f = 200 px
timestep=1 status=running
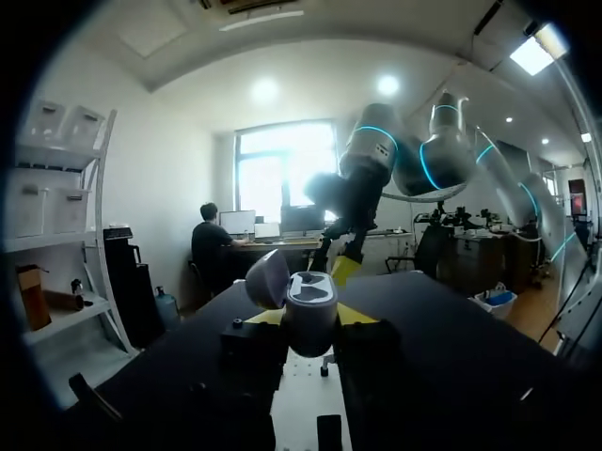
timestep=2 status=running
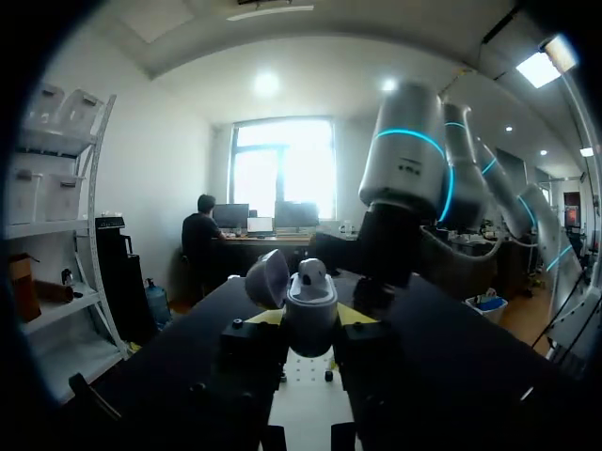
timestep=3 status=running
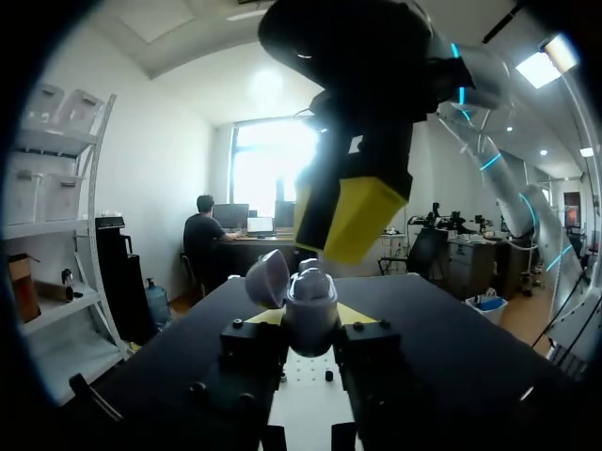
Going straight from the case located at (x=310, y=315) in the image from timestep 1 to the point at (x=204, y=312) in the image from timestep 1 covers 1.5 feet.
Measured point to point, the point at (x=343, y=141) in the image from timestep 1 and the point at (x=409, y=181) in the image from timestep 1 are 8.8 feet apart.
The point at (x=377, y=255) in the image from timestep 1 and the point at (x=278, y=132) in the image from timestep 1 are 7.7 feet apart.
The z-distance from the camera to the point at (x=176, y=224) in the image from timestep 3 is 6.6 feet.
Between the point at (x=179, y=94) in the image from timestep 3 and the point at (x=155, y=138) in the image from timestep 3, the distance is 2.3 feet.
